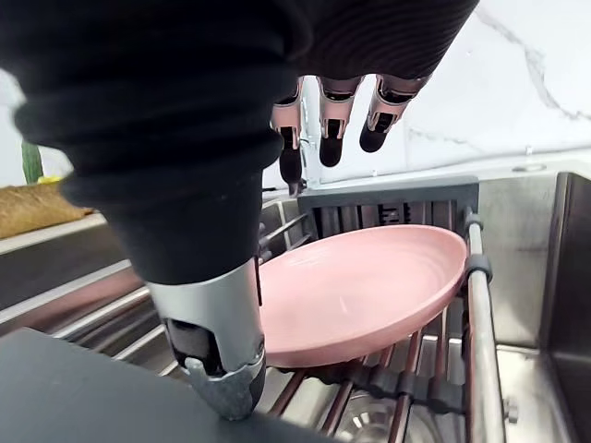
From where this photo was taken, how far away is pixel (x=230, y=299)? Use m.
0.066 m
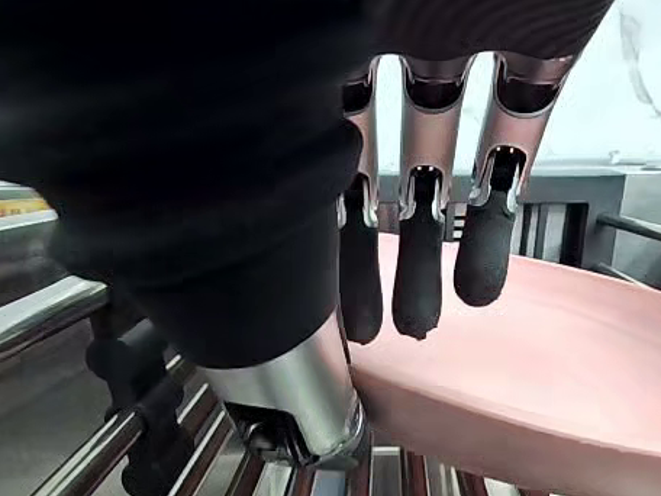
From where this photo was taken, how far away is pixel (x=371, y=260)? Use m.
0.126 m
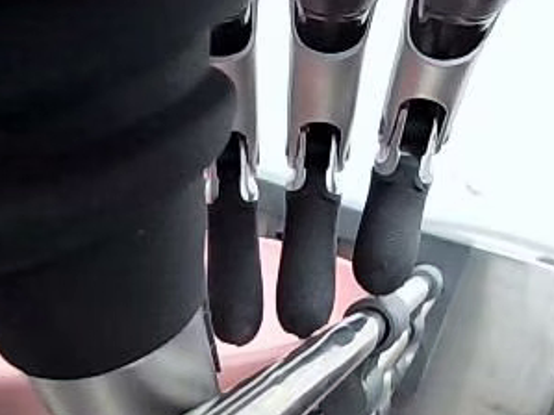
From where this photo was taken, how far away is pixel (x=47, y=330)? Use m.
0.059 m
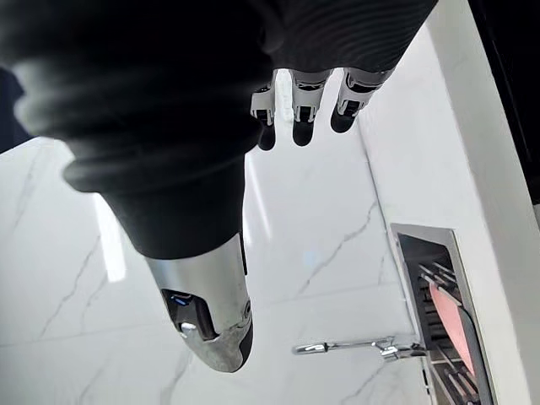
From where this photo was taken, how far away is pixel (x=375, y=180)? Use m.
0.723 m
